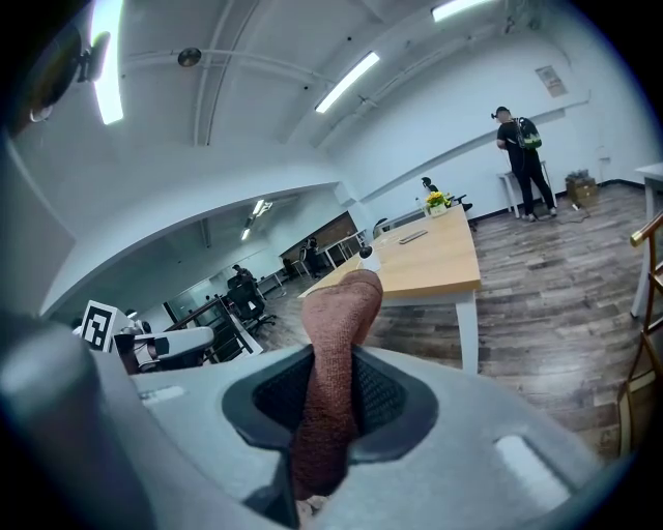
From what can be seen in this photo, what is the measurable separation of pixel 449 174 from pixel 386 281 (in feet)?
10.474

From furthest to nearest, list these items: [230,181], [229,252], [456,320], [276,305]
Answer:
[229,252], [276,305], [230,181], [456,320]

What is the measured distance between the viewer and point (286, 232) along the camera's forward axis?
546.1 cm

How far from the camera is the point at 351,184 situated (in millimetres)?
3660

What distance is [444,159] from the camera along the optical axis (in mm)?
2185

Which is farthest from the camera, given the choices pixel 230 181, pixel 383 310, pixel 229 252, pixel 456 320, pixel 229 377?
pixel 229 252

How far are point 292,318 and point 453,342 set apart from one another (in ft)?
7.958

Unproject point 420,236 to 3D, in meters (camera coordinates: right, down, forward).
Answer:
(0.465, -0.165, 0.772)

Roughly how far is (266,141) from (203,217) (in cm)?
198.1

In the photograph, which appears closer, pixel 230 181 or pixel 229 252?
pixel 230 181

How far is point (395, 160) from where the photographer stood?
2.746m

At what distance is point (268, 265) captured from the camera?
535.7 centimetres

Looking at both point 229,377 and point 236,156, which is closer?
point 229,377

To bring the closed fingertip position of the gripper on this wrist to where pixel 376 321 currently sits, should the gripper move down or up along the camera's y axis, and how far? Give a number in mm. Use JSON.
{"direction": "down", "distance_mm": 496}

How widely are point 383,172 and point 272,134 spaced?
249.5cm

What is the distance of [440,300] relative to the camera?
34.4 cm

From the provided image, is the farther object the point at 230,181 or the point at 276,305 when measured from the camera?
the point at 276,305

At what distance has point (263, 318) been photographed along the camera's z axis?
3111 millimetres

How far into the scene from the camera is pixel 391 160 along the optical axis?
9.176ft

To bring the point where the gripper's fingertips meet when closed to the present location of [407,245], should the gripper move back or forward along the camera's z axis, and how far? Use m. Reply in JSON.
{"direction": "forward", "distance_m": 0.625}

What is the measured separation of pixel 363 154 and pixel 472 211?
261.1 cm

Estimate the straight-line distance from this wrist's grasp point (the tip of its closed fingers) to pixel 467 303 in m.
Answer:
0.380

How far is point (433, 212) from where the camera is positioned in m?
1.021

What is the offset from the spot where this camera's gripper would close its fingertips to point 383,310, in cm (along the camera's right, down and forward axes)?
(55.2, 41.7, 152.2)

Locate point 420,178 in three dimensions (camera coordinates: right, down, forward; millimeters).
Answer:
(1733, -1782, 2665)

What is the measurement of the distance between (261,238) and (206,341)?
5914 mm

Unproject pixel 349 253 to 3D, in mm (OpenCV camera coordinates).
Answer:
(481, -422, 4703)
